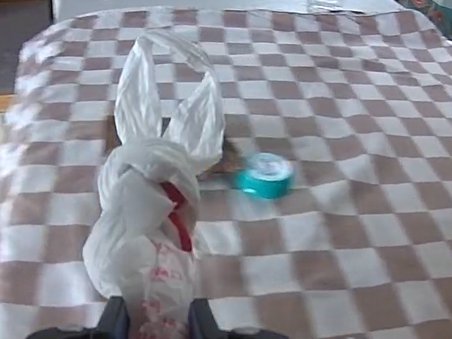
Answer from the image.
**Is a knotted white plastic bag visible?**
yes

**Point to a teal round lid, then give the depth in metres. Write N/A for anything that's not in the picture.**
(264, 174), 0.41 meters

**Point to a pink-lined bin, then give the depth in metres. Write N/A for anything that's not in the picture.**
N/A

